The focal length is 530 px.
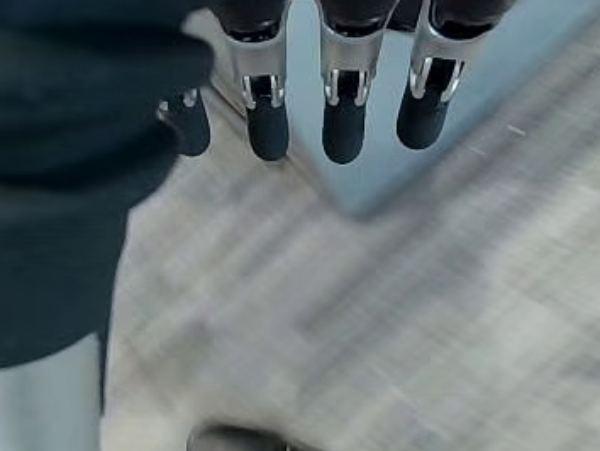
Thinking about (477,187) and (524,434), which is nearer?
(524,434)

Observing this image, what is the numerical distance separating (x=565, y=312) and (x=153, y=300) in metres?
0.48

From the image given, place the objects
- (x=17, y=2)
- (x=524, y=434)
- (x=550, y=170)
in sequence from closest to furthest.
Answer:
(x=17, y=2) < (x=524, y=434) < (x=550, y=170)

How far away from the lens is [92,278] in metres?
0.07

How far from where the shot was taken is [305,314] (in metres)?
0.61

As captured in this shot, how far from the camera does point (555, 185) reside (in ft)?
1.89

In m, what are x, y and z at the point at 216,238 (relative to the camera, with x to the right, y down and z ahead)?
(-0.106, 0.018, 0.677)

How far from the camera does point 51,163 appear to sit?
5.6 centimetres

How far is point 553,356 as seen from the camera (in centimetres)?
52.1

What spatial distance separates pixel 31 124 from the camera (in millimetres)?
52

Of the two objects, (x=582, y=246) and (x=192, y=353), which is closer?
(x=582, y=246)

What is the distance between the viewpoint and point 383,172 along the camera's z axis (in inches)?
23.89

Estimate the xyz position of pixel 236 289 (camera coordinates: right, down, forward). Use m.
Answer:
(-0.077, 0.079, 0.643)

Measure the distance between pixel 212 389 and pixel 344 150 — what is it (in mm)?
468

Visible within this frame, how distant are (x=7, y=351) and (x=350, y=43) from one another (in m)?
0.13

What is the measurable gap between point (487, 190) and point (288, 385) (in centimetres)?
31.0

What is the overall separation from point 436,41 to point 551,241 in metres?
0.48

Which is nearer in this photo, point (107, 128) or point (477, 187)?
point (107, 128)

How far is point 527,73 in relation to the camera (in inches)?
24.63

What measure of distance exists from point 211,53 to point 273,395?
0.56 m

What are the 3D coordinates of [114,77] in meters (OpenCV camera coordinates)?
(-0.019, -0.015, 0.057)

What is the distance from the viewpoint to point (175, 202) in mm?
719

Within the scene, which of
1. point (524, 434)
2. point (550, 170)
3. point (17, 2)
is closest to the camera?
point (17, 2)
